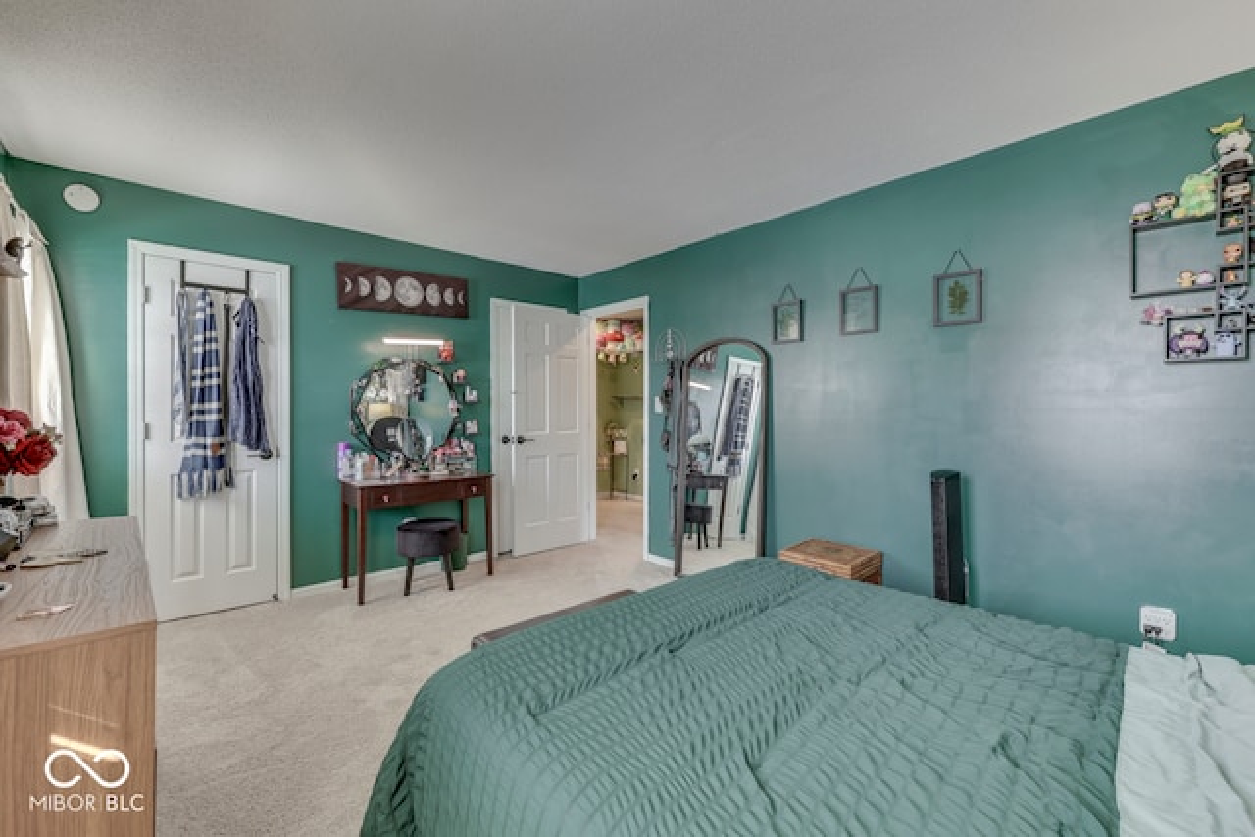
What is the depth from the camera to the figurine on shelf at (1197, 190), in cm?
202.5
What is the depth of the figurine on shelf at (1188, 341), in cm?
206.1
